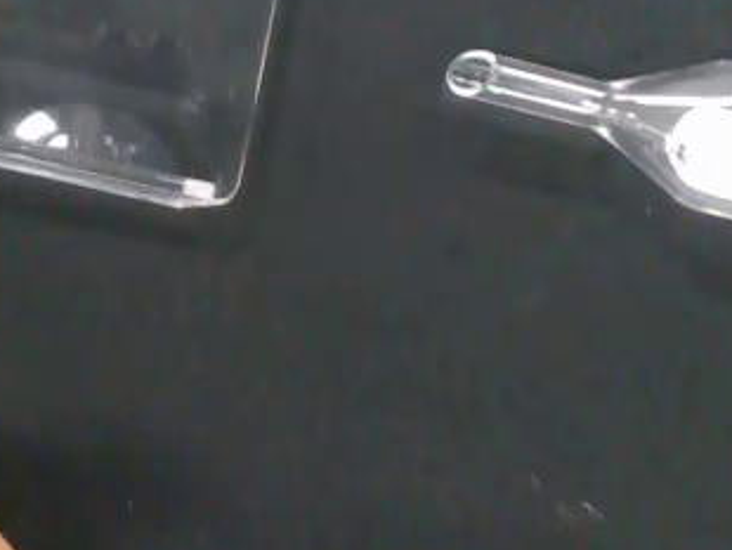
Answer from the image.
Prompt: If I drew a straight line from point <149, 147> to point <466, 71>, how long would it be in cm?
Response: ~7.7 centimeters

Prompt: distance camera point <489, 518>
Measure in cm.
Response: ~32.3 centimeters

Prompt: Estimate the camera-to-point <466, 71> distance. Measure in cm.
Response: ~34.2 centimeters

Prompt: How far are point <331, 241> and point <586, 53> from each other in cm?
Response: ~8.0 centimeters

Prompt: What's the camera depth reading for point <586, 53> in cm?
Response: ~35.2 centimeters

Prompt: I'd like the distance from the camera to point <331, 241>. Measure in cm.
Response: ~32.8 centimeters

